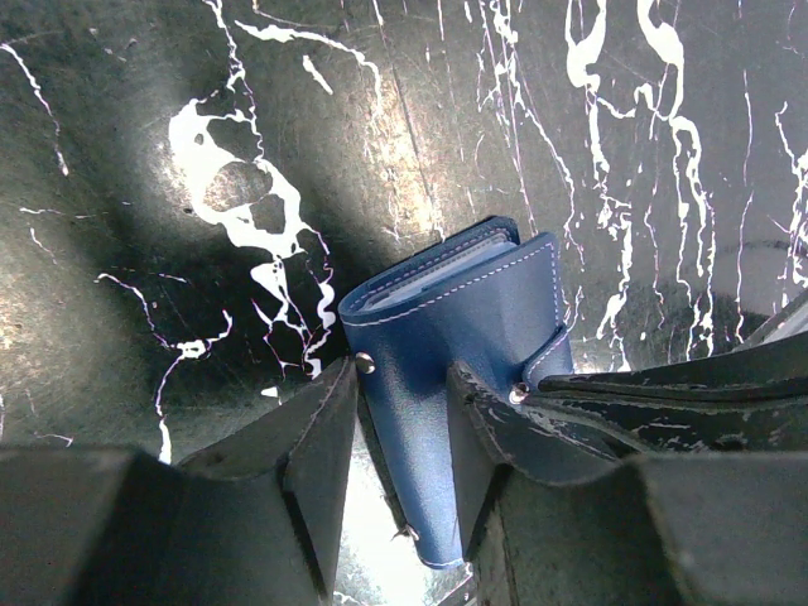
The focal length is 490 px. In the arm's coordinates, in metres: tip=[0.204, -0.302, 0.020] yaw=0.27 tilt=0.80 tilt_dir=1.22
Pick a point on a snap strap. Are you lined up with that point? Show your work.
Snap strap: at (544, 356)
Spot straight below the gripper: (399, 371)
Error right in the image: about 0.054 m
Error up in the image: about -0.001 m
Image right, in the arm's axes = (cos(yaw), sin(yaw)) = (cos(0.27), sin(0.27)) = (0.964, 0.267)
Image up, in the arm's axes = (-sin(yaw), cos(yaw)) = (-0.267, 0.964)
Move = error right * image right + error up * image up = 0.054 * (0.964, 0.267) + (-0.001) * (-0.267, 0.964) = (0.052, 0.013) m
Goal = tip + move = (0.204, -0.302) + (0.052, 0.013) = (0.256, -0.289) m
Length of the move = sqrt(0.052^2 + 0.013^2) = 0.054 m
Lined up (within 0.02 m)? 0.054 >= 0.02, so no
